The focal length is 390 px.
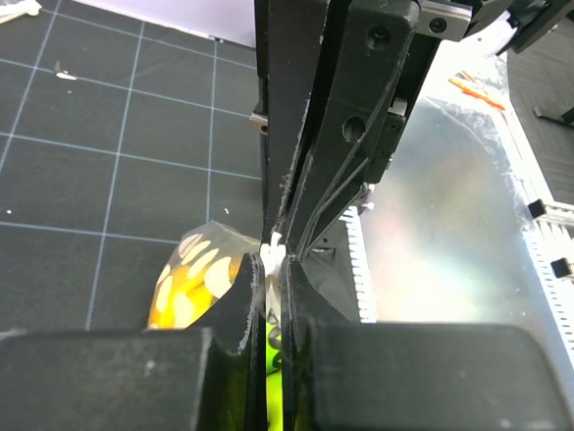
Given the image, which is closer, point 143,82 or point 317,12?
point 317,12

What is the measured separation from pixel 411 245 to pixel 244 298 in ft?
1.637

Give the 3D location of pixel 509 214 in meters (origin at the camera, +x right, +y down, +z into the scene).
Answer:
(0.396, -0.002, 0.684)

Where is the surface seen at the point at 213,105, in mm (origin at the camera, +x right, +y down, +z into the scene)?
(-103, -154, 539)

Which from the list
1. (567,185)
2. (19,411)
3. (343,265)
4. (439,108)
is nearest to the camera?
(19,411)

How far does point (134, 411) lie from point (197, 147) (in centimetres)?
48.9

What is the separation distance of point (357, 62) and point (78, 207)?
1.205ft

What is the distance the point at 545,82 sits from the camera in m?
2.740

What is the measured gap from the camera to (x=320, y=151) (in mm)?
150

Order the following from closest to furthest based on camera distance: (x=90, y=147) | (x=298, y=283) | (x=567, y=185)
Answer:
(x=298, y=283), (x=90, y=147), (x=567, y=185)

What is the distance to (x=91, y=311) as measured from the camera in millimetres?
363

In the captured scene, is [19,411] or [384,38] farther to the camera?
[384,38]

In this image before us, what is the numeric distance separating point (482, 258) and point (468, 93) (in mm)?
401

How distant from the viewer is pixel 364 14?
0.122 meters

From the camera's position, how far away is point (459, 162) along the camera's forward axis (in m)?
0.697

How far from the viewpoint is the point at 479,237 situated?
0.625m

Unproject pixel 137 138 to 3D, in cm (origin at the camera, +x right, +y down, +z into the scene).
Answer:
(-18.3, -9.4, 46.8)

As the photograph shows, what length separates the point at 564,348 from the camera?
0.583 metres

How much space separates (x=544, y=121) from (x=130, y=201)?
280.7 cm

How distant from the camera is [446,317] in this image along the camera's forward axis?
523mm

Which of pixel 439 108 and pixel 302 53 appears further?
pixel 439 108

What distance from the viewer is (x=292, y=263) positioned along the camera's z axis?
13.0cm

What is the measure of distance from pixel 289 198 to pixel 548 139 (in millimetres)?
2790
